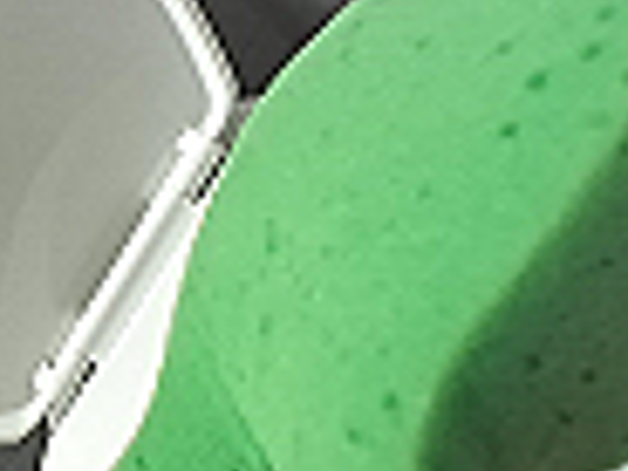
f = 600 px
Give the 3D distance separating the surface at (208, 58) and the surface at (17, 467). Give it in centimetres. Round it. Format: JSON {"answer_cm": 71}
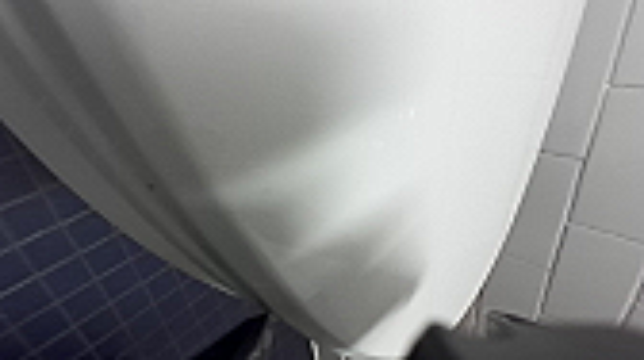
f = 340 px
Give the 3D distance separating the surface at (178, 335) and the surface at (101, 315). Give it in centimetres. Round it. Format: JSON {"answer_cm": 16}
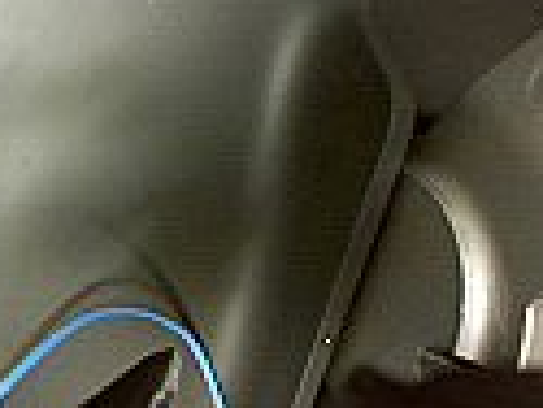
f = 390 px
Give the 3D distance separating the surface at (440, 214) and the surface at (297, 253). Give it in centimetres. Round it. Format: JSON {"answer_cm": 6}
